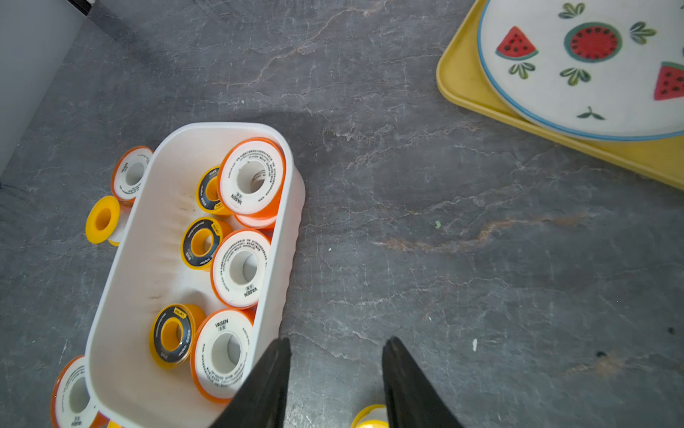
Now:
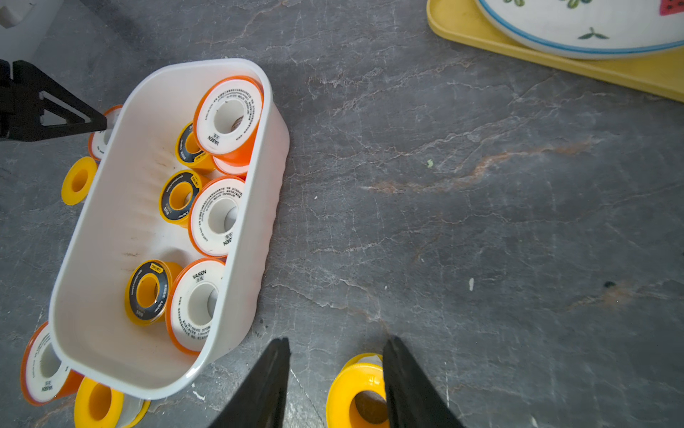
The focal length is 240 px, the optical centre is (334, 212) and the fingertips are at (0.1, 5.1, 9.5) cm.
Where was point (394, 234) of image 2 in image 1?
[404, 291]
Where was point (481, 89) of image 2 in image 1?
[487, 155]
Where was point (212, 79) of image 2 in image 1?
[235, 139]
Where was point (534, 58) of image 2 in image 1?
[536, 132]
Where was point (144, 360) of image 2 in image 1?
[171, 405]
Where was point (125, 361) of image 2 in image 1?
[154, 406]
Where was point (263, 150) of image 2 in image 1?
[286, 216]
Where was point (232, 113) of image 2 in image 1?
[253, 170]
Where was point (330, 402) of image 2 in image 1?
out of view
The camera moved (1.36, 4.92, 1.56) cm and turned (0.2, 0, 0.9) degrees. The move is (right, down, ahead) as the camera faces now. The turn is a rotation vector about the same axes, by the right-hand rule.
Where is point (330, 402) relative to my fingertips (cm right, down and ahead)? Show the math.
Match in image 1: out of view, so can't triangulate
Depth: about 16.0 cm
Right of the camera: about -0.3 cm
Down from the camera: about 11.8 cm
From the fingertips = (right, down, depth) - fingertips = (-0.3, 11.8, 16.0) - (0.1, 5.1, 9.5) = (-0.4, 6.7, 6.5) cm
Would the fingertips close on that exact spot? no
